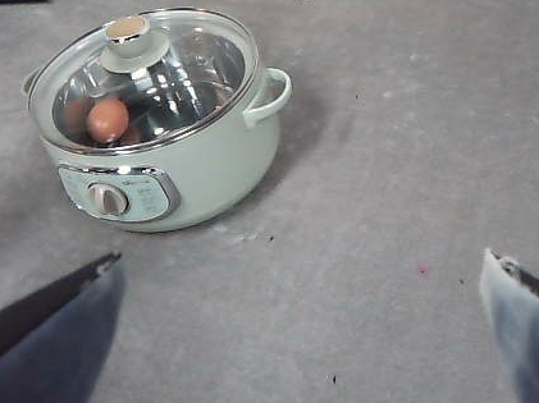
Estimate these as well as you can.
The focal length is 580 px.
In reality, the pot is 9.2 inches wide.
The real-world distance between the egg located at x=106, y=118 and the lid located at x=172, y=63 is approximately 3.8 inches.
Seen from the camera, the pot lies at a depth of 21.5 inches.
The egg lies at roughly 25.1 inches from the camera.
